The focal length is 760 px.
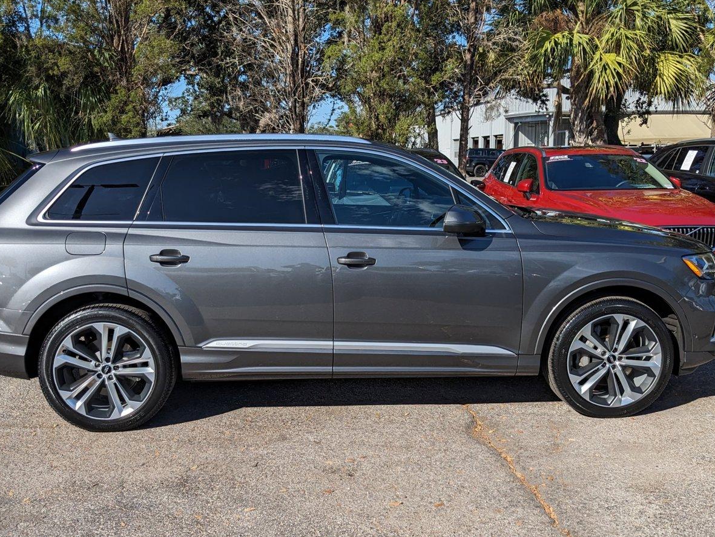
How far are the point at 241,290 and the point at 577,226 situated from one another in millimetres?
2088

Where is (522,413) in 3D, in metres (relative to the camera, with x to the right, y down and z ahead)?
(1.03, 0.90, 4.77)

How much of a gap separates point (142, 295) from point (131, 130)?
11627 mm

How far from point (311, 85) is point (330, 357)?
13.9 metres

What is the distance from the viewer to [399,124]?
15747 millimetres

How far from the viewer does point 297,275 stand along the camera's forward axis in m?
4.32

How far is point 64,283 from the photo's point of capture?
4273 millimetres

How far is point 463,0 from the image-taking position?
58.3 ft

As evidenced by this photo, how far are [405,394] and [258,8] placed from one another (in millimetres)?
14050

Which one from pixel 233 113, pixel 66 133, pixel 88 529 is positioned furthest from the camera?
pixel 233 113

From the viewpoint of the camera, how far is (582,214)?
5416 millimetres

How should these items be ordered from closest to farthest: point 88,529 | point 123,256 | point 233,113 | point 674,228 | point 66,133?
point 88,529 < point 123,256 < point 674,228 < point 66,133 < point 233,113

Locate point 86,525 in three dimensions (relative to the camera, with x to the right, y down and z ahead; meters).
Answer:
(-1.22, 1.15, 3.39)

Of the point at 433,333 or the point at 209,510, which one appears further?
the point at 433,333

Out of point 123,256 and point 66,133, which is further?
point 66,133

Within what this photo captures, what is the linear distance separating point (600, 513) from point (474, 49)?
15949 mm

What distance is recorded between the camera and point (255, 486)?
377 cm

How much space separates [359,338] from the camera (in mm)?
4417

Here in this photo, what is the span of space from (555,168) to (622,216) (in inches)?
62.4

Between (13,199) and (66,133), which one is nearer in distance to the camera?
(13,199)

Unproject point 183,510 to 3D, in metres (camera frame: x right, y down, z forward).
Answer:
(-0.81, 1.13, 3.53)

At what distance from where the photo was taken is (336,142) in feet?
15.3

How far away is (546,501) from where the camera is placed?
361 centimetres
